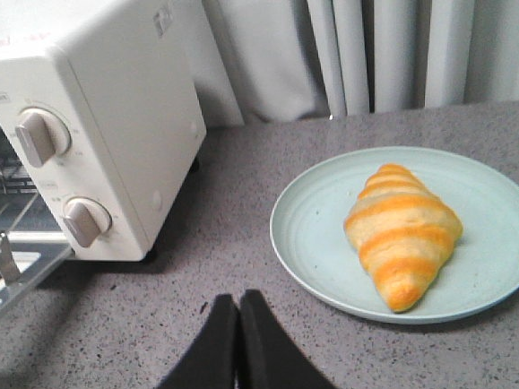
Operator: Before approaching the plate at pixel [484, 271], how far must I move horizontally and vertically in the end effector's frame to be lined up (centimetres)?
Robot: right: 17.5 cm and down: 8.4 cm
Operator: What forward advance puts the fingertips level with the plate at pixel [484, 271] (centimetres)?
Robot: about 17.9 cm
